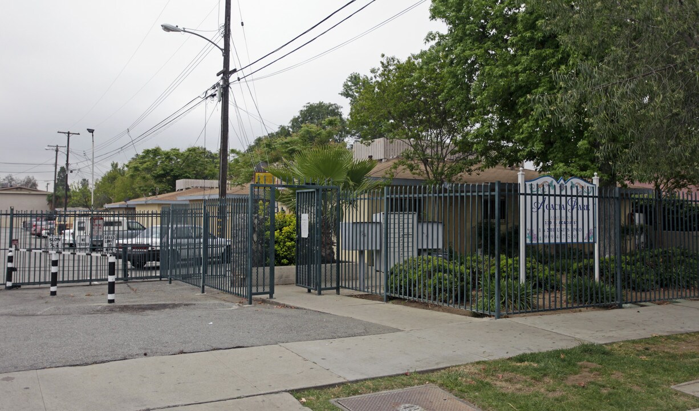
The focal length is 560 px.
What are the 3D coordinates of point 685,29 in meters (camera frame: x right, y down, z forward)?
(5.18, -2.70, 8.69)

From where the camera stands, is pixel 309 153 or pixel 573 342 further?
pixel 309 153

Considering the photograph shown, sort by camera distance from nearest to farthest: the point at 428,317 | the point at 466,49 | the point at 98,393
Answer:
the point at 98,393, the point at 428,317, the point at 466,49

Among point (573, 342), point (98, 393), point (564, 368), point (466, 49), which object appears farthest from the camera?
point (466, 49)

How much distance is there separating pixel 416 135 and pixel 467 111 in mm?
2799

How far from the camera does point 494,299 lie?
9.49 m

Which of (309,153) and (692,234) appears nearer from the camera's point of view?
(692,234)

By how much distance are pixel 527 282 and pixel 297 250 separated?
5046 millimetres

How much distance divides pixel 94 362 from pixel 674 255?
1127cm

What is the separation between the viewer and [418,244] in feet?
36.2

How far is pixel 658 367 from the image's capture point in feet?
21.4

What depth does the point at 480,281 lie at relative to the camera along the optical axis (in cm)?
1003

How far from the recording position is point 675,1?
8.74 meters

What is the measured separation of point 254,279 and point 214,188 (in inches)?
1064

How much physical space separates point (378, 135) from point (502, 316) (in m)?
26.6

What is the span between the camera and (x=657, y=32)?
897 cm

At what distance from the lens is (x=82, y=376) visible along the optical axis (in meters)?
5.91

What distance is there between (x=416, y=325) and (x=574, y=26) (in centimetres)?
594

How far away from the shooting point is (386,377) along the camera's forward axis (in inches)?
239

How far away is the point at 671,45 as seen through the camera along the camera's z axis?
29.1ft

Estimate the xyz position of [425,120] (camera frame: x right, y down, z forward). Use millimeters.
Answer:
(2888, -3237, 21531)

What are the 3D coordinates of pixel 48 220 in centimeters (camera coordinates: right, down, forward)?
(-829, 42, 1552)
